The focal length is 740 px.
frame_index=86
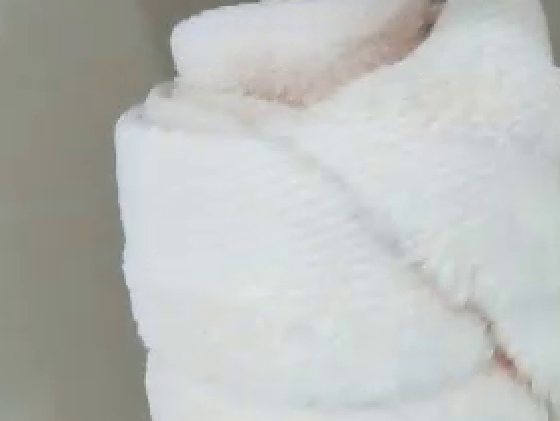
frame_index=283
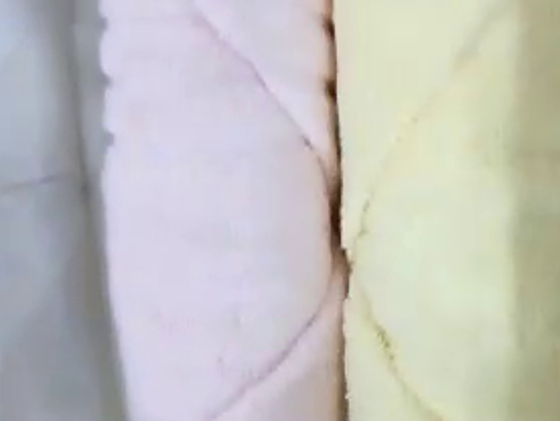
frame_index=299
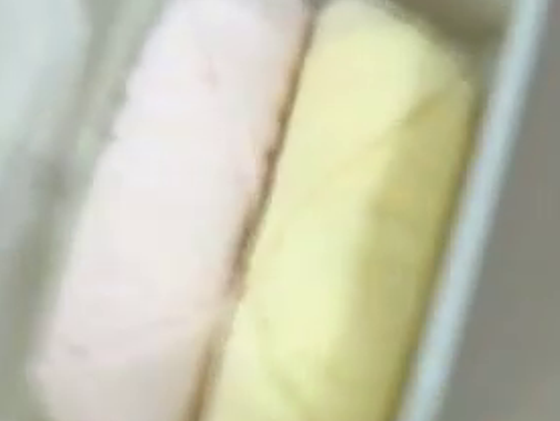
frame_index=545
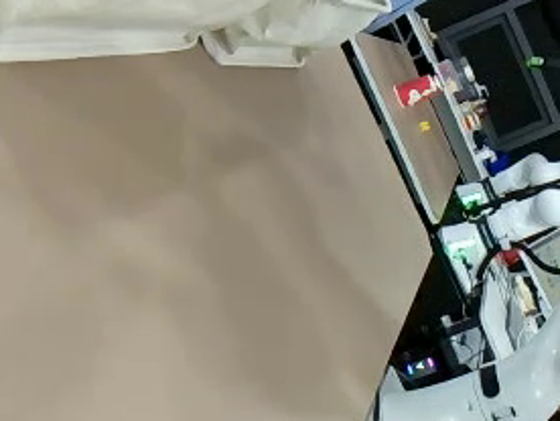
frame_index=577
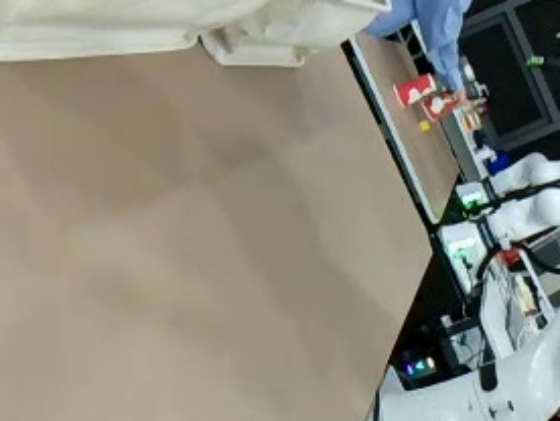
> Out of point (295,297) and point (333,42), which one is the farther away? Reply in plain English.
Of point (295,297) and point (333,42), the one farther from the camera is point (333,42).
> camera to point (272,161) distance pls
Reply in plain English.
By my estimate, point (272,161) is 25.3 inches from the camera.
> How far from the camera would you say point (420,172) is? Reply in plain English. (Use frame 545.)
In camera coordinates, point (420,172) has a depth of 83.6 inches.
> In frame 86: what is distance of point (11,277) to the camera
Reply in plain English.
The distance from the camera to point (11,277) is 6.3 inches.
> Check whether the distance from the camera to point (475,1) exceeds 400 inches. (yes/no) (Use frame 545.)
no
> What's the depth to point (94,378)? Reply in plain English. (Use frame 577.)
Looking through the camera, point (94,378) is about 12.3 inches away.
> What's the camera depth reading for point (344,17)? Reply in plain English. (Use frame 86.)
From the lens, point (344,17) is about 3.8 inches away.
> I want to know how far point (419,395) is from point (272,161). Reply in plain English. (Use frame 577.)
The real-world distance between point (419,395) and point (272,161) is approximately 20.9 inches.
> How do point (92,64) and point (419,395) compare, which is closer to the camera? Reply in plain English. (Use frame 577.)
In the comparison between point (92,64) and point (419,395), the closer to the camera is point (92,64).
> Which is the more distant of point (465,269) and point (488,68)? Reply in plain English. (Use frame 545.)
Of point (465,269) and point (488,68), the one farther from the camera is point (488,68).
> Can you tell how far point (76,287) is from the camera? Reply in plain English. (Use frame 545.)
The camera depth at point (76,287) is 13.0 inches.
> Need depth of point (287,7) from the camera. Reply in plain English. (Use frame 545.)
The camera depth at point (287,7) is 23.5 inches.
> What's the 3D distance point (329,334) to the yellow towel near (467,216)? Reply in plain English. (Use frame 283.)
The distance of point (329,334) from the yellow towel near (467,216) is about 2.5 inches.
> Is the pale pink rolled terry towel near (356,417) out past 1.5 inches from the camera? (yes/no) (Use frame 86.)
yes
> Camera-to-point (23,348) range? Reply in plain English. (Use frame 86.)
The z-distance from the camera to point (23,348) is 6.4 inches.
